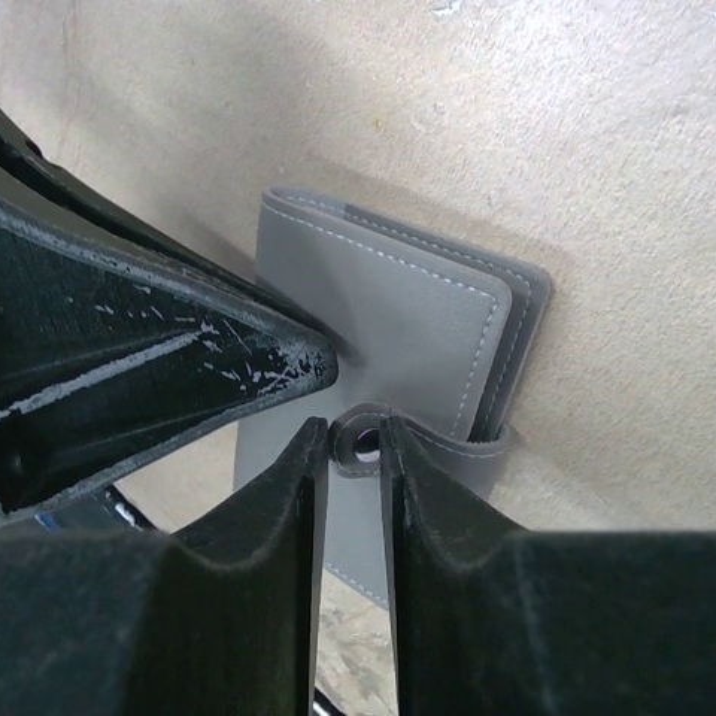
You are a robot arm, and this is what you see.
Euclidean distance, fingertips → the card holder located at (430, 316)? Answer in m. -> Around 0.036 m.
